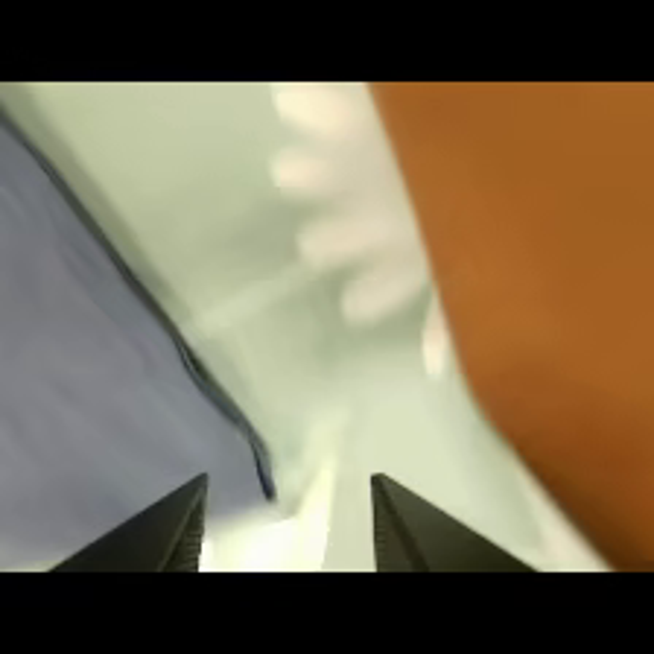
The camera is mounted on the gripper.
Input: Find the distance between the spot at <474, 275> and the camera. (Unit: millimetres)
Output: 179 mm
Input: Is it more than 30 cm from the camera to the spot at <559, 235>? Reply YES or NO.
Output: NO
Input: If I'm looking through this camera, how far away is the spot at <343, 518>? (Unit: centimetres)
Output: 24.1 cm
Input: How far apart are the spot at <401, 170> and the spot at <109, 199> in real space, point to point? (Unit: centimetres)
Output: 9.3 cm
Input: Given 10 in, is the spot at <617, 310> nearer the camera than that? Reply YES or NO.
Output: YES
